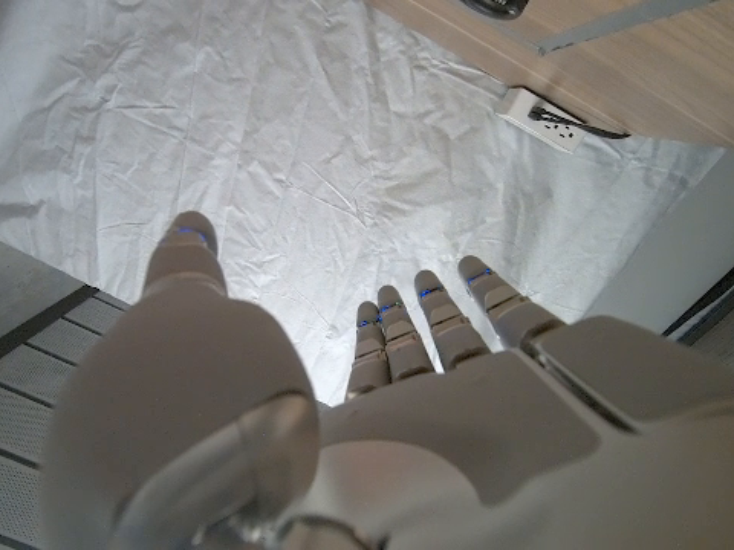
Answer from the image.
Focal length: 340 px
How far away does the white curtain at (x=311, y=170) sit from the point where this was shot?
Roughly 29.0 inches from the viewpoint.

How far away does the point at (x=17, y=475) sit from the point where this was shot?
Roughly 40.0 inches from the viewpoint.

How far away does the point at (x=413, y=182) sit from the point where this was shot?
Roughly 28.8 inches from the viewpoint.

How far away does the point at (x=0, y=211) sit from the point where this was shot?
Roughly 32.7 inches from the viewpoint.

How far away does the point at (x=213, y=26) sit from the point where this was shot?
Roughly 25.5 inches from the viewpoint.

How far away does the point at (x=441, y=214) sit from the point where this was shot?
Roughly 29.5 inches from the viewpoint.

